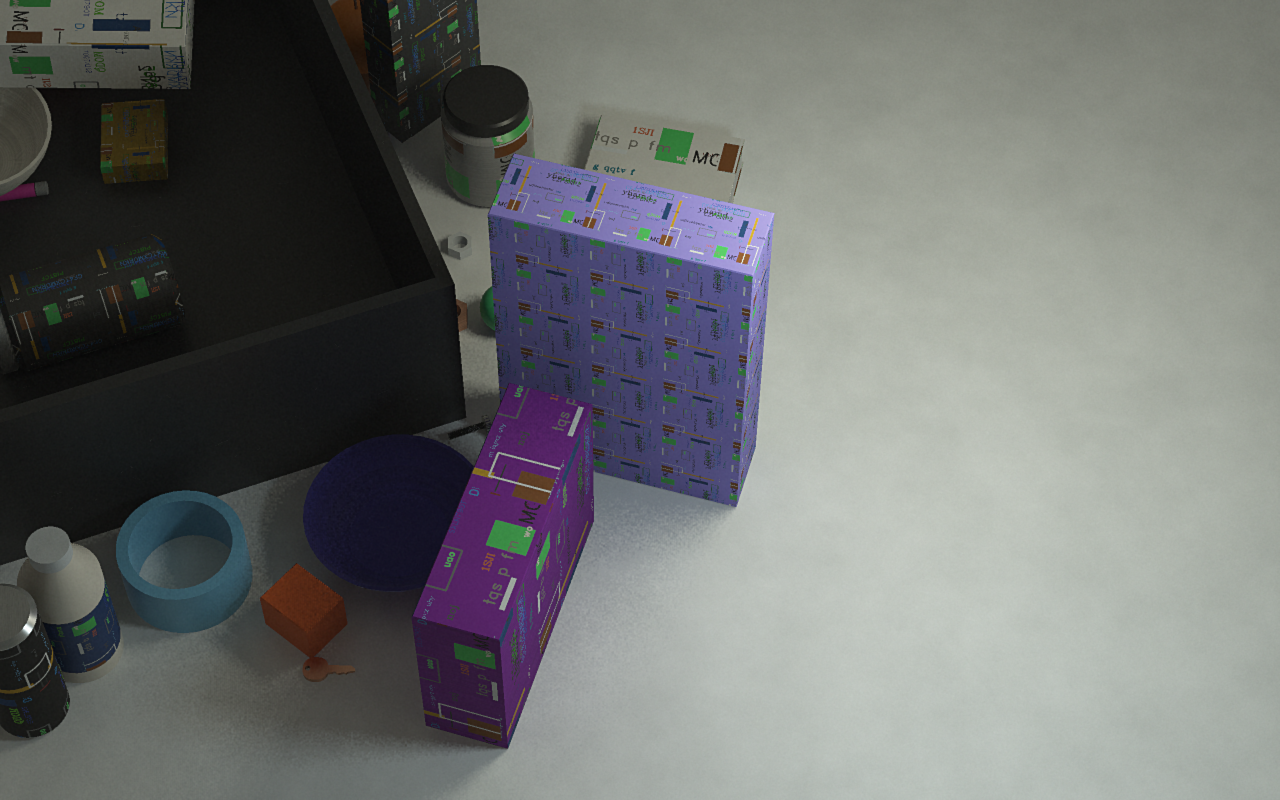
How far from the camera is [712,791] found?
1785mm

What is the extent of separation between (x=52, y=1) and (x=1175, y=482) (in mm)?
973

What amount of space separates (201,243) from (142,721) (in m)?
0.437

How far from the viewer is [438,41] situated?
2.076m

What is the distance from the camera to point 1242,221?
2088mm

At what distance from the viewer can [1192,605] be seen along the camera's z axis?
6.153ft

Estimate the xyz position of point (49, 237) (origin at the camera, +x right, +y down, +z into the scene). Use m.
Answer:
(-0.484, -0.133, 2.065)

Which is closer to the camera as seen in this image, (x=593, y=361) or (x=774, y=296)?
(x=593, y=361)

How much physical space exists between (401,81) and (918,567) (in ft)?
1.930

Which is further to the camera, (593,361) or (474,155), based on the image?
(474,155)

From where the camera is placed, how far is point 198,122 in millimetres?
2138

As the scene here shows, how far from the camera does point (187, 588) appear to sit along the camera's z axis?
1.822m

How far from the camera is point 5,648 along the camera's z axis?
1698 millimetres

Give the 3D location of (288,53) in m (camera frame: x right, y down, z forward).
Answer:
(-0.304, -0.300, 2.184)

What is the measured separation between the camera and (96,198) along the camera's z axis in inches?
82.26

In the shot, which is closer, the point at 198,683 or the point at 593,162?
the point at 198,683

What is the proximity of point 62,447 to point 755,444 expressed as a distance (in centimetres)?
52.2

